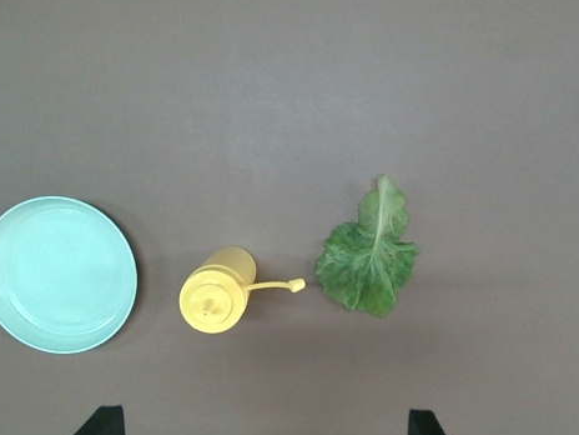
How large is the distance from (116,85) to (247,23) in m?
0.177

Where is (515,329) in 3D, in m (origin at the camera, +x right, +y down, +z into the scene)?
(0.292, 0.144, 0.606)

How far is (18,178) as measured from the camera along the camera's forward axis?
61.9 centimetres

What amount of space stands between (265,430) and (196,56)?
1.593 feet

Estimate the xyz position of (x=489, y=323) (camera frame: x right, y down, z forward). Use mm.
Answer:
(258, 136, 607)

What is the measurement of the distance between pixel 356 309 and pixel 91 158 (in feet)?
1.256

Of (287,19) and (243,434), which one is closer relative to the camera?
(287,19)

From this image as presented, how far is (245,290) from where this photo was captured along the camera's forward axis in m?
0.479

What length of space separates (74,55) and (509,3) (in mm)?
528

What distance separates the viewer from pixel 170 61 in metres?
0.600

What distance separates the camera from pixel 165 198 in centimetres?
61.2

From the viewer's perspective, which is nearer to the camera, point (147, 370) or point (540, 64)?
point (540, 64)

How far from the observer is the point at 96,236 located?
612mm

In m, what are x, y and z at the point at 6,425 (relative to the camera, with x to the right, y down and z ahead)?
(-0.384, 0.282, 0.645)

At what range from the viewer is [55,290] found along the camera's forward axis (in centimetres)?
62.1

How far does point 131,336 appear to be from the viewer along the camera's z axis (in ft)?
2.060

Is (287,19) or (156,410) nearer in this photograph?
(287,19)

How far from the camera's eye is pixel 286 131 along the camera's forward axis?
0.600 meters

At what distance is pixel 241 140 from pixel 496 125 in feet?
1.024

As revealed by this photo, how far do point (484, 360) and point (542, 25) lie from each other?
1.373ft

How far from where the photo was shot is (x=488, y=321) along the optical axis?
60.7 centimetres
